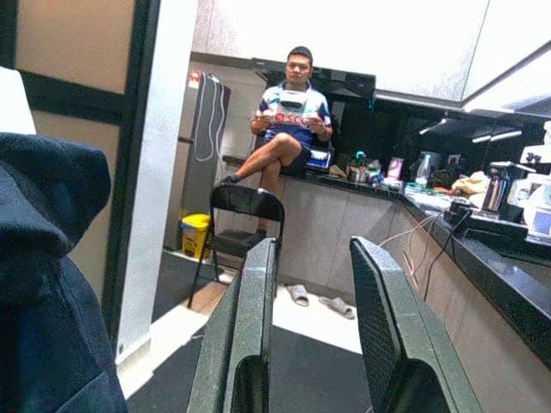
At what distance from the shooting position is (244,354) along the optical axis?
6.8 centimetres

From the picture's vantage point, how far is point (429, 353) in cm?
6.7

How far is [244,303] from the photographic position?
0.255ft

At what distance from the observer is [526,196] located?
4.238 ft

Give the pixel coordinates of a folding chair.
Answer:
(244, 200)

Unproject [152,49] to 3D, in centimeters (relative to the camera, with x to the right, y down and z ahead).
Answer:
(-35.3, -43.8, 100.5)

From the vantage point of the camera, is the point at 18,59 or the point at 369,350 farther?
the point at 18,59

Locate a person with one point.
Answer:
[287,129]

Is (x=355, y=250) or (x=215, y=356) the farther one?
(x=355, y=250)

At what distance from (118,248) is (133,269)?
15.6cm

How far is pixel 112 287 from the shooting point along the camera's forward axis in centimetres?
112.1

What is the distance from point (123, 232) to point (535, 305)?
104.0 cm

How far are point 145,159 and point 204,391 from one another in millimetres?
1134

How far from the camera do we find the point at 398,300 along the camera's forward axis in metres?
0.078

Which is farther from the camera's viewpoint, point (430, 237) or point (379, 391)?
point (430, 237)

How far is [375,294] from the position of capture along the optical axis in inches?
3.28

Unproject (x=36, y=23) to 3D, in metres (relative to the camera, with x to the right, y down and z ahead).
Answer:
(-0.571, -0.426, 0.839)

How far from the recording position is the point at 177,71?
1196 mm
